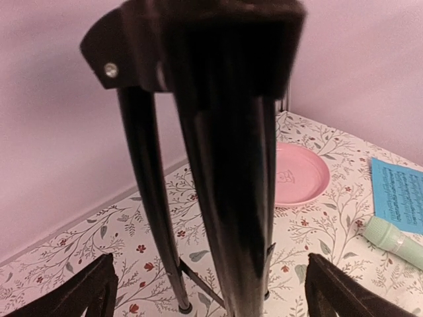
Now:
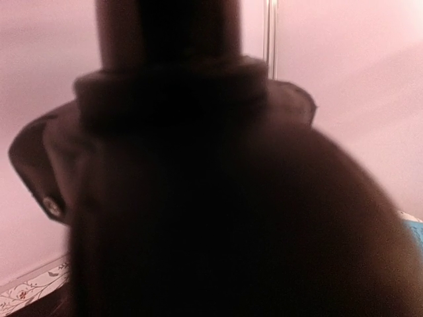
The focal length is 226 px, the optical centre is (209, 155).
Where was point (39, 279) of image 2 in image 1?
[78, 227]
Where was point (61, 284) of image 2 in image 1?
[98, 229]
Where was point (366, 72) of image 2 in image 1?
[373, 30]
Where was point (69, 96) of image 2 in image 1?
hidden
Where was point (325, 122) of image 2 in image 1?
[338, 78]
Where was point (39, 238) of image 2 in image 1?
[78, 189]
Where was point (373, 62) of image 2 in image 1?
[379, 20]
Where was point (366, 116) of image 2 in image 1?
[376, 71]
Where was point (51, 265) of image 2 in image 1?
[91, 213]
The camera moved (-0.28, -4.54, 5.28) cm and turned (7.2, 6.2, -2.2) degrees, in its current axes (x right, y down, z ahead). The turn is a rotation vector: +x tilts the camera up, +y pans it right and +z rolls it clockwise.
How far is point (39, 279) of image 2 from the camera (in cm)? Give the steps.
Match in image 1: (78, 227)
Lens distortion: too large to triangulate
Depth ≈ 28.7 cm
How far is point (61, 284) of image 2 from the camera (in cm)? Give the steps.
Match in image 1: (98, 229)
Lens distortion: too large to triangulate
Depth ≈ 28.9 cm
